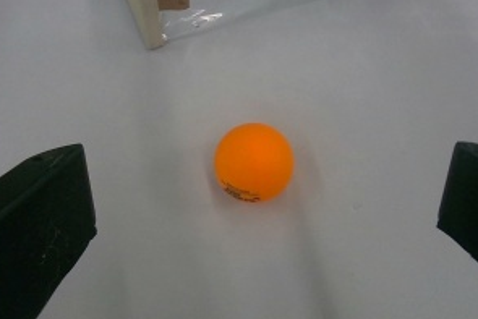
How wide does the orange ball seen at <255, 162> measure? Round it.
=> About 4 cm.
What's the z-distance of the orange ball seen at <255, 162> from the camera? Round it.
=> About 16 cm.
